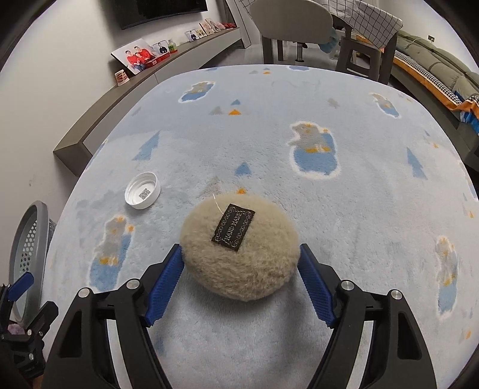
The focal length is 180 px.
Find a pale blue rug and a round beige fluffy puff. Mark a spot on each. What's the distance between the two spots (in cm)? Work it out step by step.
Pale blue rug: pixel (299, 209), depth ≈ 14.3 cm
Round beige fluffy puff: pixel (236, 269), depth ≈ 9.1 cm
Gap in the image plane ≈ 5.7 cm
Depth gap = 14.3 - 9.1 = 5.2 cm
Straight-line distance = sqrt(gap in the image plane^2 + depth gap^2) = sqrt(5.7^2 + 5.2^2) = 7.7 cm
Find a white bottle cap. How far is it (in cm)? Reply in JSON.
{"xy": [143, 191], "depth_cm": 17.2}
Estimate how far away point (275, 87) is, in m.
0.25
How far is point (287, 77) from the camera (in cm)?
27.7
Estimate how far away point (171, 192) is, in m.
0.17
